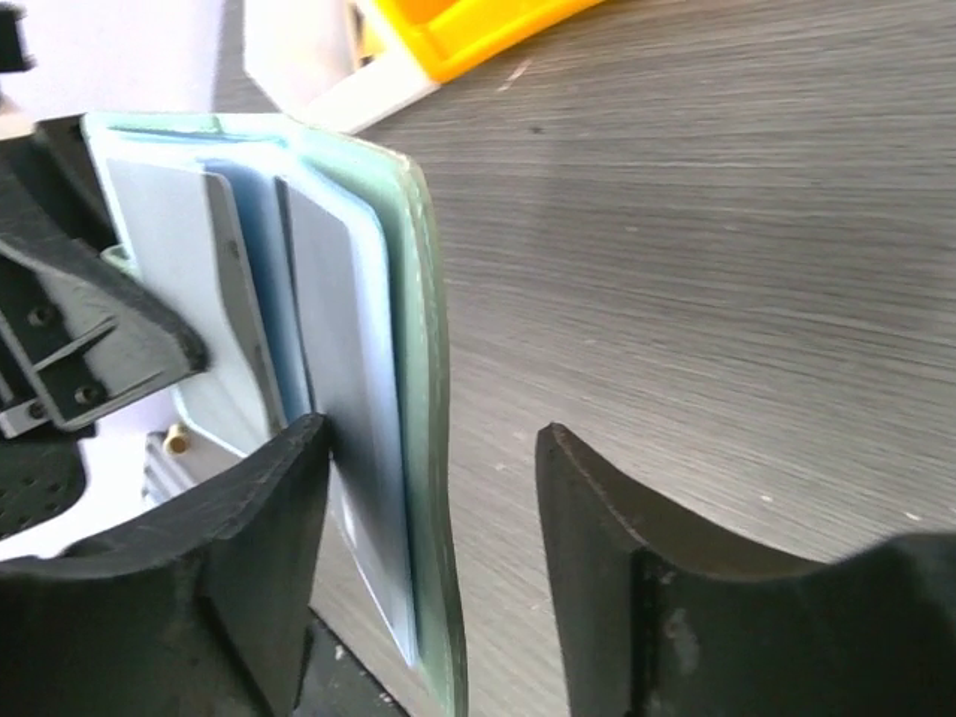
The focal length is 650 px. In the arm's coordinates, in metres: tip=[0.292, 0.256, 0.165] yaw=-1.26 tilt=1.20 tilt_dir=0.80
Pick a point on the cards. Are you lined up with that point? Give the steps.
Cards: at (338, 330)
Where the gripper would land, going straight down: (737, 428)
Error right in the picture ≈ 0.010 m (as if seen from straight overhead; perspective puts the point's pixel left of the landing spot)
Error up in the picture ≈ 0.020 m
Picture right, in the arm's axes = (cos(yaw), sin(yaw)) = (cos(-1.26), sin(-1.26)) = (0.306, -0.952)
Picture up, in the arm's axes = (-sin(yaw), cos(yaw)) = (0.952, 0.306)
Move = error right * picture right + error up * picture up = 0.010 * (0.306, -0.952) + 0.020 * (0.952, 0.306) = (0.022, -0.003) m
Goal = tip + move = (0.292, 0.256) + (0.022, -0.003) = (0.314, 0.253) m
Length of the move = sqrt(0.022^2 + (-0.003)^2) = 0.022 m
Lined up (within 0.02 m)? 0.022 >= 0.02, so no
